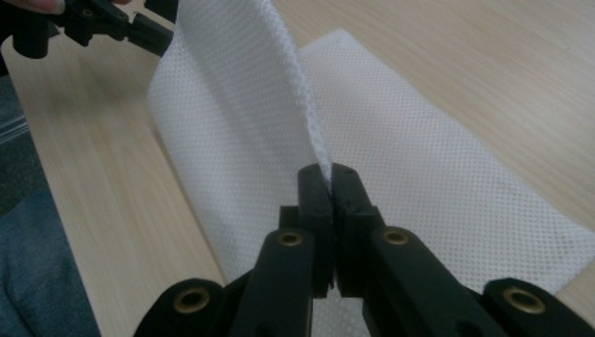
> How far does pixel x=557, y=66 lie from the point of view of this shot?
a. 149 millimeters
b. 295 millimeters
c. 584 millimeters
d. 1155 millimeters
b. 295 millimeters
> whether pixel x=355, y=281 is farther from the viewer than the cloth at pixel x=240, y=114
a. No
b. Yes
a. No
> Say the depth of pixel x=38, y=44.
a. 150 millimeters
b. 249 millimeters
b. 249 millimeters
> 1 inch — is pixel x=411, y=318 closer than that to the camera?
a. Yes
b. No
b. No
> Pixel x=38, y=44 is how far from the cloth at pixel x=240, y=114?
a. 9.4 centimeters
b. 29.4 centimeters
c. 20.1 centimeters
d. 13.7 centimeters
c. 20.1 centimeters
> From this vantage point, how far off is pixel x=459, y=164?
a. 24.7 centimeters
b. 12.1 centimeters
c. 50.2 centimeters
a. 24.7 centimeters
